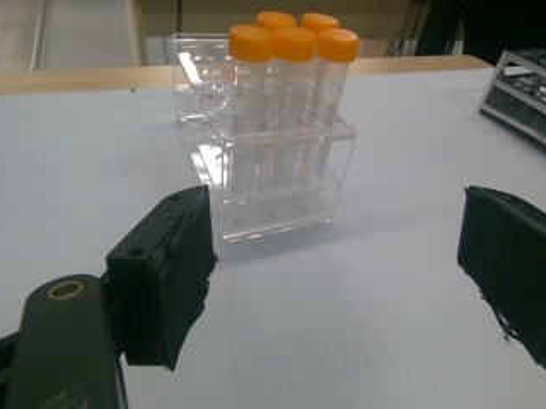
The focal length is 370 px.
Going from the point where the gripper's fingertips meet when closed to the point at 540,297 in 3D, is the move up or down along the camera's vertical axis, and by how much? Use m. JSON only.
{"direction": "down", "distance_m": 0.016}

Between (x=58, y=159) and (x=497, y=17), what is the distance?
1.475 meters

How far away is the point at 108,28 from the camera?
7.643 ft

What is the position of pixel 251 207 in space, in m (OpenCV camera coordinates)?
(-0.013, 0.002, 0.233)

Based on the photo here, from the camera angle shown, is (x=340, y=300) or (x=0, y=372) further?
(x=340, y=300)

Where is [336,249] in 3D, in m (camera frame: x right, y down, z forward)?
(0.042, 0.029, 0.238)

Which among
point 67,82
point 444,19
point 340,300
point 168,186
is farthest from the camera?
point 444,19

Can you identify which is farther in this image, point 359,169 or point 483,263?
point 359,169

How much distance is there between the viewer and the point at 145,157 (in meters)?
0.292

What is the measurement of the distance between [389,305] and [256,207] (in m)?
0.099

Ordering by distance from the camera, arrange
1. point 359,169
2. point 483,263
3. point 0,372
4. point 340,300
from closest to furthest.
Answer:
point 0,372
point 483,263
point 340,300
point 359,169

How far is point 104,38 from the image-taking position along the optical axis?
7.225ft

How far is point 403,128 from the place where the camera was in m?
0.371

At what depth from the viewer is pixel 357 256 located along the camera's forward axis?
235 mm

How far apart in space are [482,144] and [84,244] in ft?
1.204

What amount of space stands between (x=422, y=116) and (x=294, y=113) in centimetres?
25.2

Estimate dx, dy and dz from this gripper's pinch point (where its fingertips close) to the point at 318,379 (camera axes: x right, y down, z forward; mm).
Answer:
(4, 81, 64)

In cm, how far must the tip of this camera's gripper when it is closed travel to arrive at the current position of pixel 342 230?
14.4

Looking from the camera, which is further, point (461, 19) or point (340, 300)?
point (461, 19)

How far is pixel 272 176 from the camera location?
0.732 feet

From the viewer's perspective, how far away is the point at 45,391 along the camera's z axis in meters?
0.046

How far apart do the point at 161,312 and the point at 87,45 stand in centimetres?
243.2

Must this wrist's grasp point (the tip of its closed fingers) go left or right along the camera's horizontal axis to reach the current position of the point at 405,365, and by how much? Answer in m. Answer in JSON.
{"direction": "right", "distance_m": 0.050}

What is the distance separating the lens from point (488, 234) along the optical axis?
8.4 centimetres

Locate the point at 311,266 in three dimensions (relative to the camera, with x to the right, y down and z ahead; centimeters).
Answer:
(2.4, 3.8, 22.5)

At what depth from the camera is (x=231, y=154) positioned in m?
0.198

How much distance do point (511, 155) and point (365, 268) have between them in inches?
9.38
